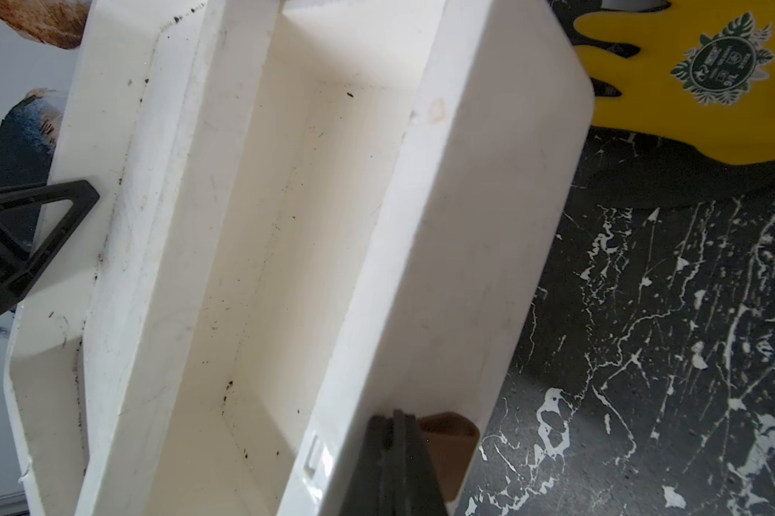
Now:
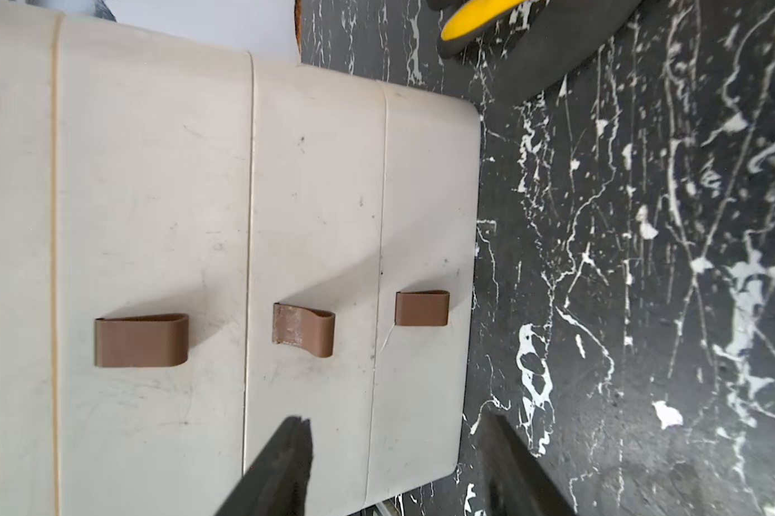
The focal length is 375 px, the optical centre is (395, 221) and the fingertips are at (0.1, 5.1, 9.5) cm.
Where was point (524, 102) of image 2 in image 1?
[610, 207]
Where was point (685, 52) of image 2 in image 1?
[774, 245]
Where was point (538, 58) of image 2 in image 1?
[651, 187]
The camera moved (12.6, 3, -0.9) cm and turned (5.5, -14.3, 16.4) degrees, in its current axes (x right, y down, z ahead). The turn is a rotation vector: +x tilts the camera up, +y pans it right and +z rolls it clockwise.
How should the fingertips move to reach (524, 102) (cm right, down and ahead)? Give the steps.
Match in image 1: (610, 207)
Lens distortion: small
Without the rotation = (610, 207) rotated by (-5.5, 14.3, -16.4) degrees = (744, 157)
Disparity in x = 744 - 524 = 220 px
Pixels from centre = 744 - 395 = 349 px
Depth = (focal length × move right - pixels from centre × move ahead) / disparity = (375 × 12.6 - 349 × (-0.9)) / 220 = (4725 - (-314.1)) / 220 = 5039.1 / 220 = 22.9 cm
Right of the camera ≈ 7.9 cm
Down from the camera ≈ -6.8 cm
Offset = (right, down, depth) - fingertips = (7.9, -6.8, 22.9) - (0.1, 5.1, 9.5) = (7.8, -11.9, 13.4) cm
Between the fingers? no
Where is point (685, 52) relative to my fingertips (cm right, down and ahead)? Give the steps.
Match in image 1: (774, 245)
Lens distortion: small
Without the rotation = (774, 245) rotated by (-5.5, 14.3, -16.4) degrees = (1023, 131)
Disparity in x = 1023 - 685 = 338 px
Pixels from centre = 1023 - 395 = 628 px
Depth = (focal length × move right - pixels from centre × move ahead) / disparity = (375 × 12.6 - 628 × (-0.9)) / 338 = (4725 - (-565.2)) / 338 = 5290.2 / 338 = 15.7 cm
Right of the camera ≈ 12.2 cm
Down from the camera ≈ -6.6 cm
Offset = (right, down, depth) - fingertips = (12.2, -6.6, 15.7) - (0.1, 5.1, 9.5) = (12.1, -11.7, 6.2) cm
Between the fingers? no
